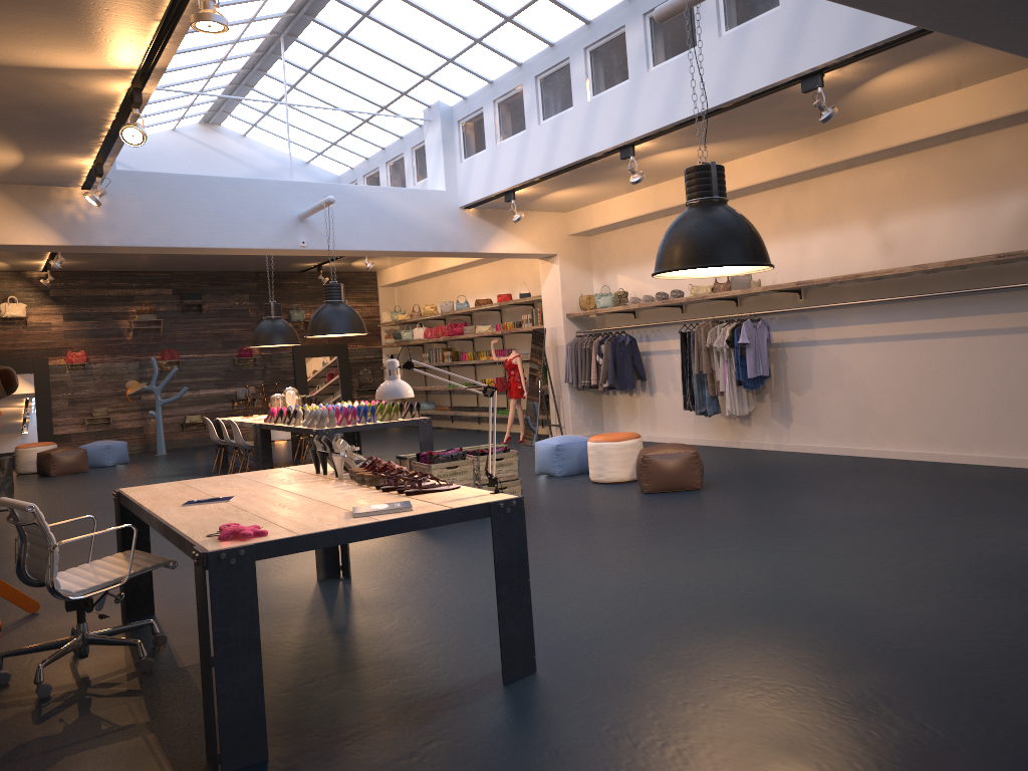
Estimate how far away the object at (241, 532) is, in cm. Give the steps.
Edges: (208, 534), (267, 533)
True size ≈ 22.1 cm
Size in pixels = sqrt((267 - 208)^2 + (534 - 533)^2) = 59 px
Focal length ≈ 870 px
Distance from the camera = focal length * true size / size in pixels = 870 * 22.1 / 59 = 325.9 cm
